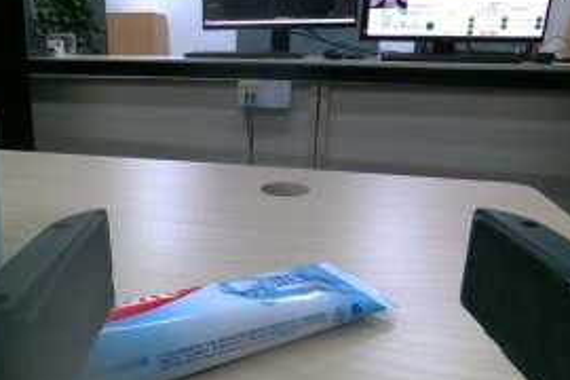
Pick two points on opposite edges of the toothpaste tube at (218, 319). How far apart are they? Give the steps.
True size ~ 3.6 cm
Edges: (208, 286), (232, 360)
Size in pixels = sqrt((232 - 208)**2 + (360 - 286)**2) = 78 px
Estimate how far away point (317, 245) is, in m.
0.328
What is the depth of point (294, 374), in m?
0.201
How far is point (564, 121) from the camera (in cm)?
134.2
